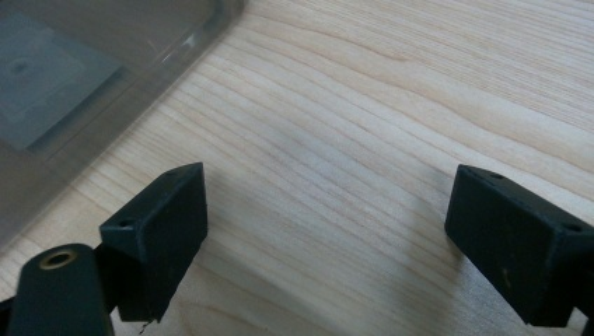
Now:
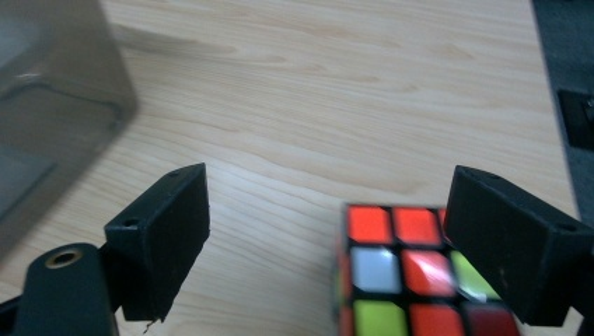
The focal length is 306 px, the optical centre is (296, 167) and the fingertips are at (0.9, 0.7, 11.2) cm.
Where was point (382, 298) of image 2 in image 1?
out of view
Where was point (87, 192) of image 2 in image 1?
[168, 121]
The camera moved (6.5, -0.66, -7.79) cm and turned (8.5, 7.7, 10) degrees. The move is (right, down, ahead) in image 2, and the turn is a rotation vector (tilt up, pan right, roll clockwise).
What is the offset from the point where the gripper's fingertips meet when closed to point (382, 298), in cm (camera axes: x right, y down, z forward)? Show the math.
In image 1: out of view, so can't triangulate
Depth ≈ 10.3 cm
Right of the camera = (x - centre x) · depth / focal length = (382 - 296) · 10.3 / 306 = 2.9 cm
Down from the camera = (y - centre y) · depth / focal length = (298 - 167) · 10.3 / 306 = 4.4 cm
From the fingertips = (right, down, depth) - fingertips = (2.9, 4.4, 10.3) - (0.9, 0.7, 11.2) = (2.0, 3.7, -0.9) cm
Would the fingertips close on that exact spot? no
